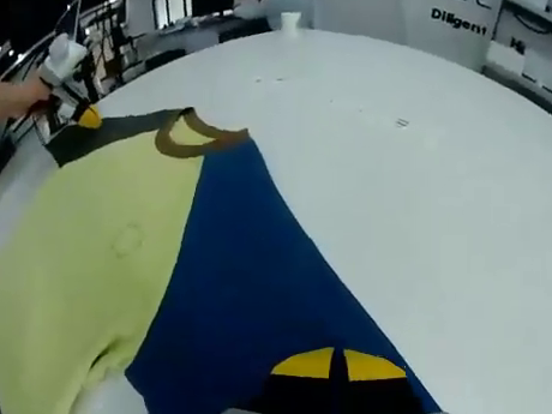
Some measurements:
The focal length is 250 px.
The distance between the lens and the spot at 261,365 is 10.8 cm.
Straight-line distance, the spot at 369,156 to the spot at 232,289: 16.0 cm.
The straight-line distance between the spot at 543,289 and the spot at 261,365 is 20.7 cm.
The range from the camera to the spot at 323,19 is 84.2 cm.
The spot at 343,319 and the spot at 474,401 sit about 9.2 cm from each other.
The spot at 343,319 appears at a camera distance of 11.9 cm.
From where the picture was taken, the spot at 369,156 is about 21.3 cm away.
